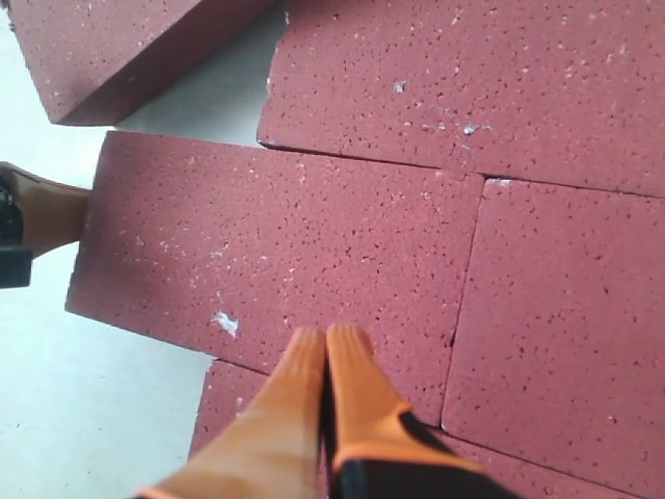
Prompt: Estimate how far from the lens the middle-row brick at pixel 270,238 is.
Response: Seen from the camera, the middle-row brick at pixel 270,238 lies at a depth of 27.8 centimeters.

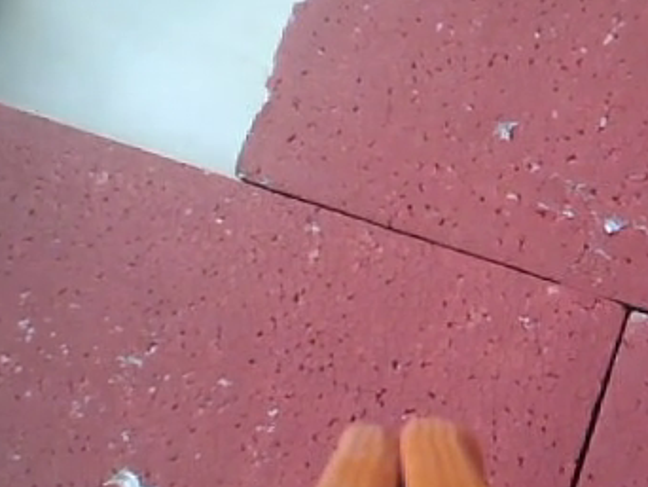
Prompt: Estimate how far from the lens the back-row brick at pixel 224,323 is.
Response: Seen from the camera, the back-row brick at pixel 224,323 lies at a depth of 29.0 centimeters.

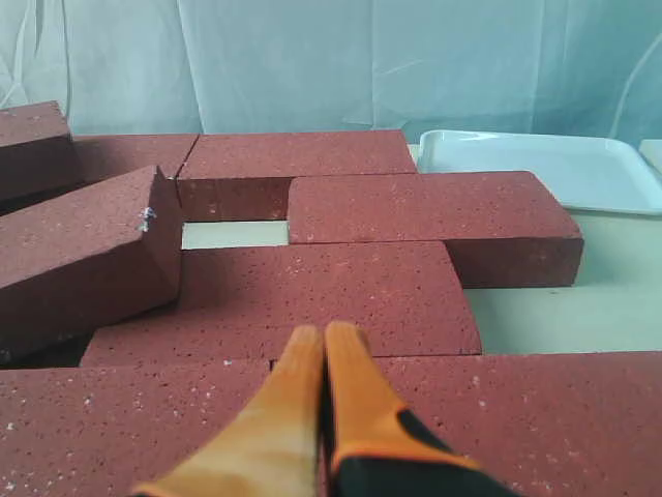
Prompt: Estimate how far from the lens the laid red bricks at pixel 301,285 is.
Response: Seen from the camera, the laid red bricks at pixel 301,285 lies at a depth of 35.7 centimeters.

